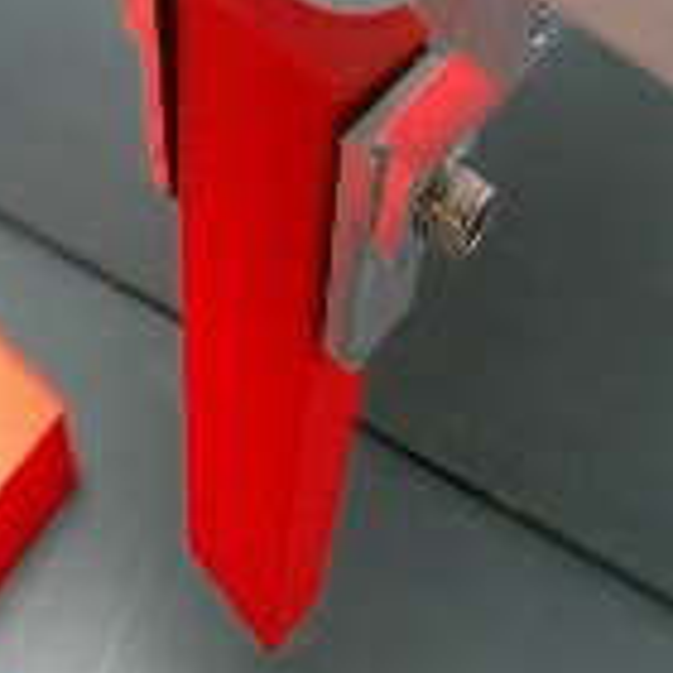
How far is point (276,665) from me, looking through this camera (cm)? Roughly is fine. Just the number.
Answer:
33
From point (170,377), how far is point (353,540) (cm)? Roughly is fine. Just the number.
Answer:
11
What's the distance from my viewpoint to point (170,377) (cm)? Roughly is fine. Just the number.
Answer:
39
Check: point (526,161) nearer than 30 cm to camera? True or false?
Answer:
false
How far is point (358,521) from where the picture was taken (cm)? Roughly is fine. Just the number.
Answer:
37
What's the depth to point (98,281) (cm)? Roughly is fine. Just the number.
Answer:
41
